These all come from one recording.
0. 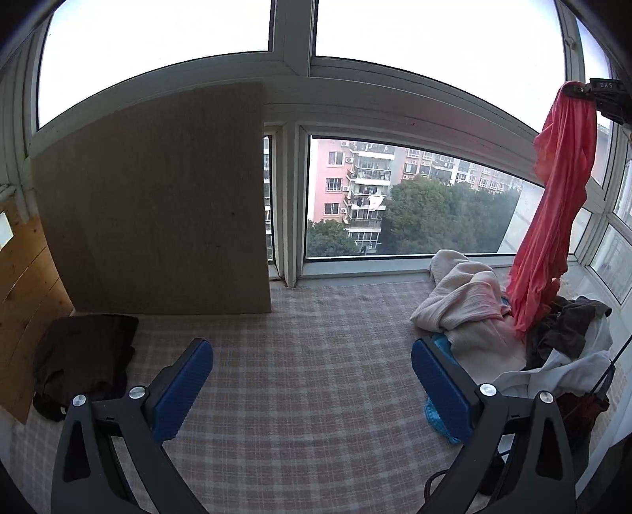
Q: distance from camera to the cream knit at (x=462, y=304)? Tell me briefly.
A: That's 39.0 cm.
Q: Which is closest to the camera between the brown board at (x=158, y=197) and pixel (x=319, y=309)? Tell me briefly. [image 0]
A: That would be the brown board at (x=158, y=197).
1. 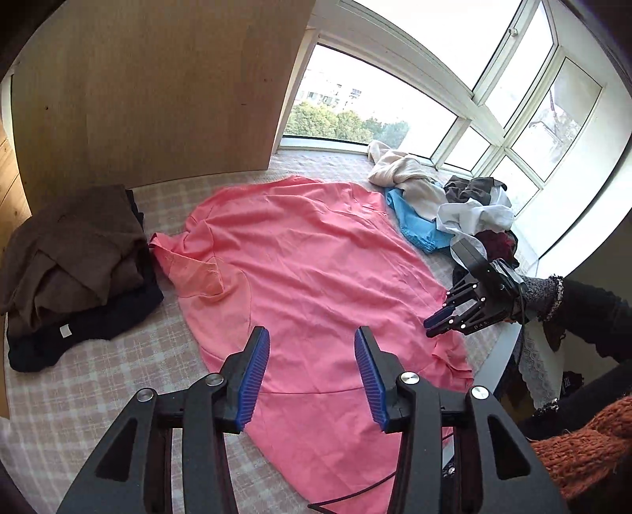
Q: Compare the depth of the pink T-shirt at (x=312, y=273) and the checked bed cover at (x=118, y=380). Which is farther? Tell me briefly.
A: The farther one is the pink T-shirt.
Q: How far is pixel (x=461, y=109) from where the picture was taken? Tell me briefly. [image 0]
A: Roughly 31.4 cm.
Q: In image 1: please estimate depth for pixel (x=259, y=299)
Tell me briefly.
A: 30.1 cm.
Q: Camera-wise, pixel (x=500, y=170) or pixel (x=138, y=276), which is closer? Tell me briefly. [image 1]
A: It's pixel (x=138, y=276).
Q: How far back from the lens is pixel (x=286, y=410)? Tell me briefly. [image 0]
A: The camera is 32.0 cm from pixel (x=286, y=410).
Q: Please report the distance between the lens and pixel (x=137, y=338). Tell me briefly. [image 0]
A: Its depth is about 38.7 cm.
